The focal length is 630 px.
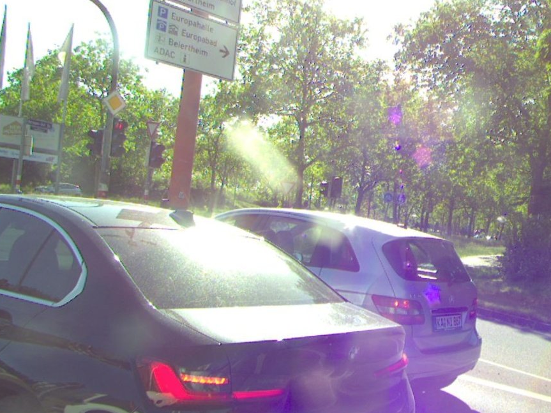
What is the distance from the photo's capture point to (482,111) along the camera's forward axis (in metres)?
28.7

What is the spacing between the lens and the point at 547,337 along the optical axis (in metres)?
10.8

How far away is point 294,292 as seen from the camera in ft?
10.5

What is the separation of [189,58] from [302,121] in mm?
27966

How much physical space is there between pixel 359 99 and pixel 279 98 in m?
4.25

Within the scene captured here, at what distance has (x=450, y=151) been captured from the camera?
3039cm

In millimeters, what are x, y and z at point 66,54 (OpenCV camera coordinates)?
(-11334, -8107, 38696)

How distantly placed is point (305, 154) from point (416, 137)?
7.44 metres

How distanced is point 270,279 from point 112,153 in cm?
1179

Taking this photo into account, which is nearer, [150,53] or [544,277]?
[150,53]

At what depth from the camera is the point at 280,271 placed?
3.39m

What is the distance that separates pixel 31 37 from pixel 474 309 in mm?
39180

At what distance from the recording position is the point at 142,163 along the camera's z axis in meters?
76.9

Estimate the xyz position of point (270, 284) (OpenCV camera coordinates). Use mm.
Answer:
(-16, 376, 3202)

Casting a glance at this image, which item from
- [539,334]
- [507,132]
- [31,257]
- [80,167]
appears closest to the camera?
[31,257]

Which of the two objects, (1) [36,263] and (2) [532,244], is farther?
(2) [532,244]

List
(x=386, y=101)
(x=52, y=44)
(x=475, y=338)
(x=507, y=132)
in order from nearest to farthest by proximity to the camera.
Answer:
(x=475, y=338) → (x=507, y=132) → (x=386, y=101) → (x=52, y=44)

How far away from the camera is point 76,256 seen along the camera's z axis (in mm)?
2902

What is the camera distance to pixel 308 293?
125 inches

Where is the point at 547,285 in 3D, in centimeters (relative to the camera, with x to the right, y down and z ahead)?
(707, 196, 1542)

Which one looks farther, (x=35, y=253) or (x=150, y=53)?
(x=150, y=53)

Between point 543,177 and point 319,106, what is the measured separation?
13.8 m

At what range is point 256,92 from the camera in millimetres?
34639
